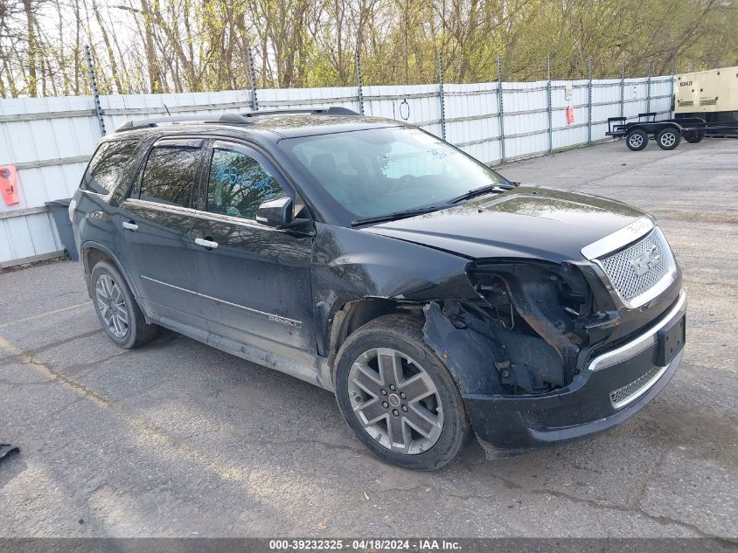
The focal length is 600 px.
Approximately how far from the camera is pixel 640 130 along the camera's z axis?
63.1 ft

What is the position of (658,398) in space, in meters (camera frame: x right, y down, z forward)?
(1.77, 0.75, 3.67)

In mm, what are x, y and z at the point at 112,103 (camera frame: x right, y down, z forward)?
(-4121, -2781, 9644)

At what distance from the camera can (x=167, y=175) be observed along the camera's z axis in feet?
14.6

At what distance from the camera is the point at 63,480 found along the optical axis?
334 cm

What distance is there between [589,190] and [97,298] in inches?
373

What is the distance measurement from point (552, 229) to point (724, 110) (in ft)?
64.5

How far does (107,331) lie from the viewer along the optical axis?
5412 mm

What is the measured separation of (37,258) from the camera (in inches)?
364

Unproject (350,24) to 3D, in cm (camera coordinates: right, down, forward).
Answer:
(-57, -772, 1833)

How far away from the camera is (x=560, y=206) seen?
3.48 m

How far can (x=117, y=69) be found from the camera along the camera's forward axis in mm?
15309

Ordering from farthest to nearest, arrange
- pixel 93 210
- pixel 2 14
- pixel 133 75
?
1. pixel 133 75
2. pixel 2 14
3. pixel 93 210

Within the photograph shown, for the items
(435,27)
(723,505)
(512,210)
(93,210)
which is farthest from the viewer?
(435,27)

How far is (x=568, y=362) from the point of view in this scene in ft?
8.89

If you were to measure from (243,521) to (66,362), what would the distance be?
2987mm

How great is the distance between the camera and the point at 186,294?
170 inches

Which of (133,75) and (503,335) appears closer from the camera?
(503,335)

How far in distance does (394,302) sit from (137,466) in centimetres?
175

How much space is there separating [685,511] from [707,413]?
983mm

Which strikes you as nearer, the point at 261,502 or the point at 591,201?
the point at 261,502

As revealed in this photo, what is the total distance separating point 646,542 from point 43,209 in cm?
928

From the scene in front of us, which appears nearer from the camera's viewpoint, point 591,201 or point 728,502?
point 728,502
